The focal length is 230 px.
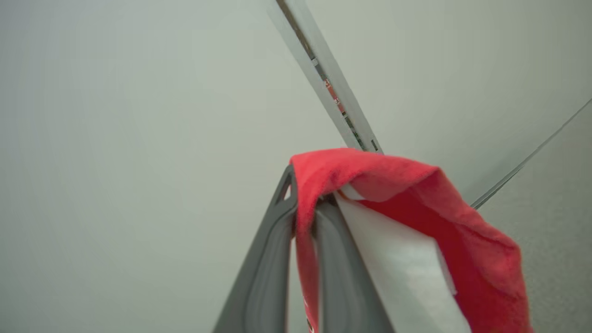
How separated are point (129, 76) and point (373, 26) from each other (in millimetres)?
547

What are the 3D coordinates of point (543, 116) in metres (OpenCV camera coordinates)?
(0.821, -0.140, 0.706)

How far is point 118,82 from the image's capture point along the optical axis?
0.44 m

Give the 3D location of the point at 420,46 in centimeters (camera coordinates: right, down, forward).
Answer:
(31.9, -28.6, 56.8)

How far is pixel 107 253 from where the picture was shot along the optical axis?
510 mm

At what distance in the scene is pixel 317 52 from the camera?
51.9 centimetres

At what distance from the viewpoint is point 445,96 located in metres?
0.61

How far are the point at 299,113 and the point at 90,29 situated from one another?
1.448 feet

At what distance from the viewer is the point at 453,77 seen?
0.61m

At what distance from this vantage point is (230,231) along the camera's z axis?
1.845 ft

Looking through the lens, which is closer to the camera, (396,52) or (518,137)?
(396,52)

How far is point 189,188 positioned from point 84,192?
0.22 meters

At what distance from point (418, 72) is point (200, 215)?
66.0cm

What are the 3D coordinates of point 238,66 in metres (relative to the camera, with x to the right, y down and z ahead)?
(-0.123, -0.199, 0.484)

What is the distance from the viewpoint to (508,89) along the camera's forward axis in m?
0.65

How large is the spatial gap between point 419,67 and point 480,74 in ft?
0.68

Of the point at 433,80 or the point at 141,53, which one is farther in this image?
the point at 433,80

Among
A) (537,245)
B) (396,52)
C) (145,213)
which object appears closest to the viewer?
(537,245)

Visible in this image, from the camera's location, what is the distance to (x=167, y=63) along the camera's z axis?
0.45 metres

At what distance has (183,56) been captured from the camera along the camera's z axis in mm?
456

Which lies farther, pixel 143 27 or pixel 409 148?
pixel 409 148

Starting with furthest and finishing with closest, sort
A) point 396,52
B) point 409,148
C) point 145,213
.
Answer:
1. point 409,148
2. point 396,52
3. point 145,213

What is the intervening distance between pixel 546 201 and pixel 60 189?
954 millimetres
